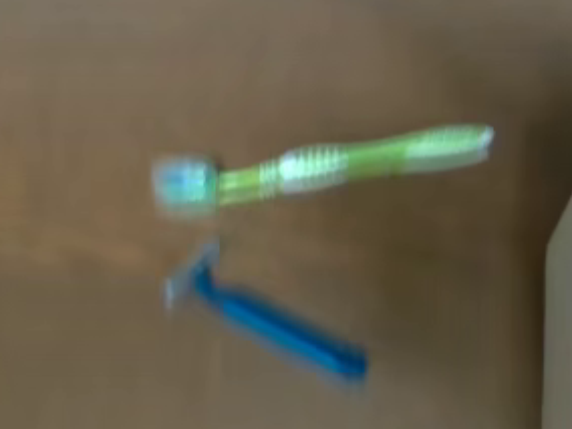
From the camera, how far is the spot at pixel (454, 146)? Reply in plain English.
About 366 mm from the camera.
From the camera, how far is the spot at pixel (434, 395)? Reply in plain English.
About 318 mm from the camera.
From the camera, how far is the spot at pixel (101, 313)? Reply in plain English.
About 370 mm from the camera.
